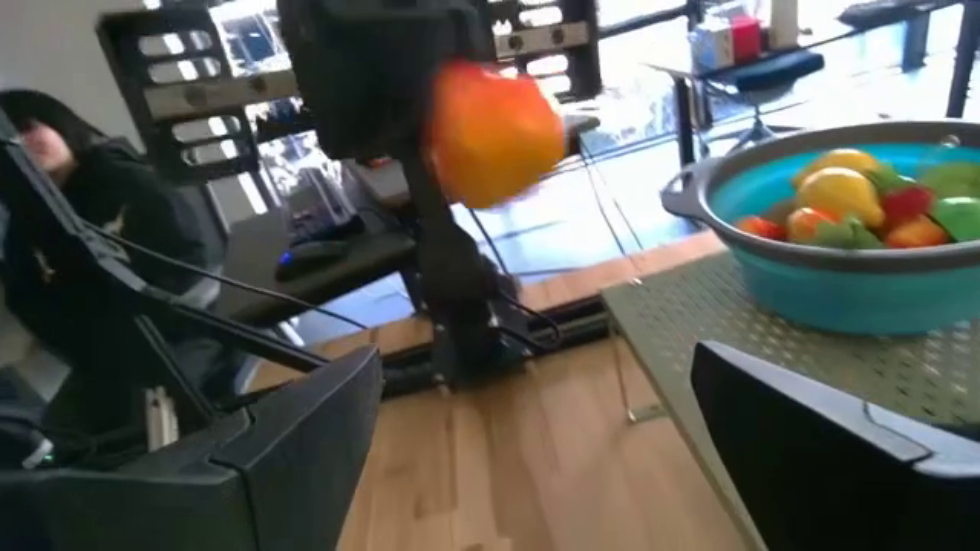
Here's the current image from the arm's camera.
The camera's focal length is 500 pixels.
Looking at the image, are the gripper's fingertips to the left or to the right of the bowl @ (885, 291)?
left
Horizontally in the image, which side of the fruit @ (835, 192) is the gripper on?
left
With respect to the picture, does the fruit @ (835, 192) head down or up to reach the bowl @ (885, 291)?
down
